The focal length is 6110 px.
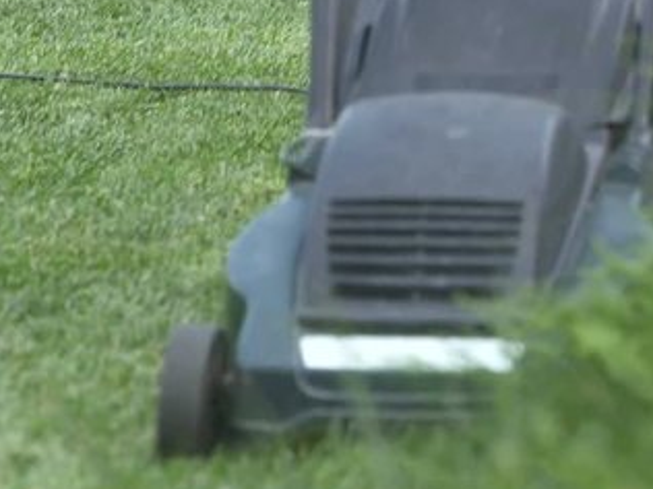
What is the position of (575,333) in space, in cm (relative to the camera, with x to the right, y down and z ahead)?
(19, 7, 472)

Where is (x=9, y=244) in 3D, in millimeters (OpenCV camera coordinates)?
(-387, 0, 7457)

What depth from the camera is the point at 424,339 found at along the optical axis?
5.52 meters

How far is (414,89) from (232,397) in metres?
0.60

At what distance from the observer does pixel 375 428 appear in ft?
17.2

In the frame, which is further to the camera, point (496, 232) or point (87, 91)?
point (87, 91)

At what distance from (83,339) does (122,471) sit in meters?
1.16

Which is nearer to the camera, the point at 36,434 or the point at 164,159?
the point at 36,434

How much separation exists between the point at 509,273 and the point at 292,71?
4436 millimetres

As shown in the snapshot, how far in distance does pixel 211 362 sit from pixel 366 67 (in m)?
0.74

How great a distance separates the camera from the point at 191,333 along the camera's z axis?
5696 millimetres

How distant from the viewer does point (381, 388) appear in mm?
5497

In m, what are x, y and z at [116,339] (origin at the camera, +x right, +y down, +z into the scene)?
(-0.23, 0.10, 6.61)

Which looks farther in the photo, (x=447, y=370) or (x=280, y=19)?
(x=280, y=19)

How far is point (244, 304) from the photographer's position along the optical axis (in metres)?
5.73

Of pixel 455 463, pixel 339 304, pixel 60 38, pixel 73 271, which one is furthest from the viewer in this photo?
pixel 60 38

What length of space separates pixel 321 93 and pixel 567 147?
51cm

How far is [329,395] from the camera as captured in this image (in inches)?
219

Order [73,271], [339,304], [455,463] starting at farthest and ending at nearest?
[73,271] → [339,304] → [455,463]

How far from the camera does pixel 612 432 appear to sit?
4.53 meters

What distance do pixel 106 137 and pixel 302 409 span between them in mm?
3334

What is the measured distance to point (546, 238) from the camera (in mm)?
5645

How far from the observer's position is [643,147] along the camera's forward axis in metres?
6.09
